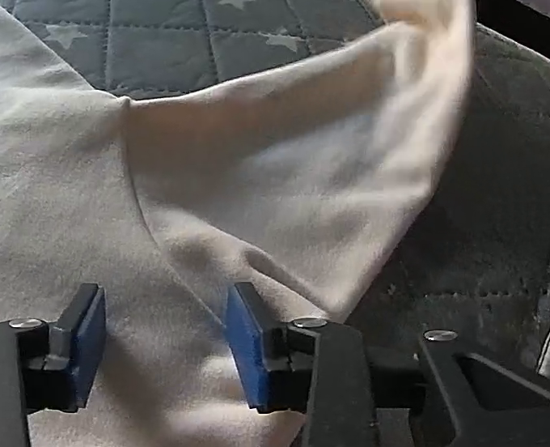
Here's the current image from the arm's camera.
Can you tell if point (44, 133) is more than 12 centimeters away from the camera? yes
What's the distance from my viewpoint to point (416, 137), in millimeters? 236 millimeters
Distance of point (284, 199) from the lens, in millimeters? 217 millimeters
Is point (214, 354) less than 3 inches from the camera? no
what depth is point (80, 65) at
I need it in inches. 10.3 inches
